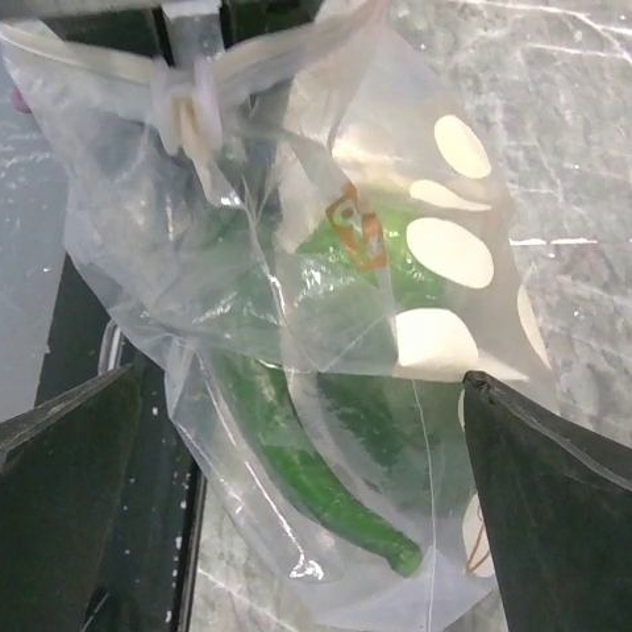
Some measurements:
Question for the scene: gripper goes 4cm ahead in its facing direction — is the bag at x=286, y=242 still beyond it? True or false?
false

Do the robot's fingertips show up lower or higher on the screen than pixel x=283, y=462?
higher

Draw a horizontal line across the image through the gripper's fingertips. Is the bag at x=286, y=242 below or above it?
above

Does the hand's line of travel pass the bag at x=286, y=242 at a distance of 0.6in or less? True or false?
false

